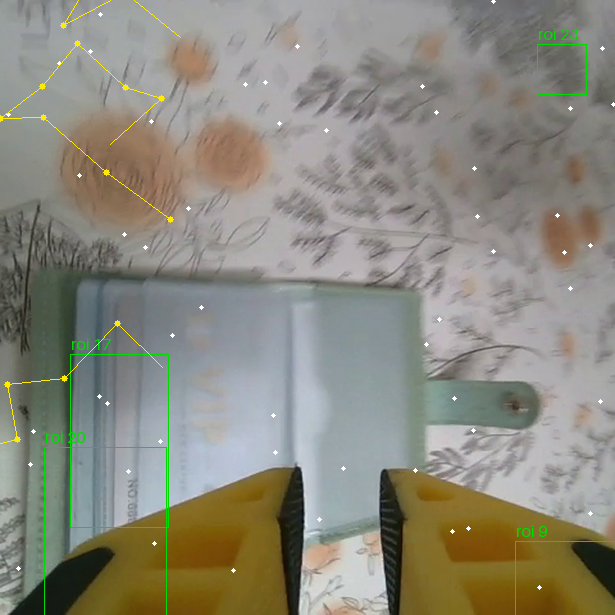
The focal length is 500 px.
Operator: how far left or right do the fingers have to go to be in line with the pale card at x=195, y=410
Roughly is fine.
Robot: 48 millimeters to the left.
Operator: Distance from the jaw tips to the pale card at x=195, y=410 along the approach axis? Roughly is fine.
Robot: 67 millimeters.
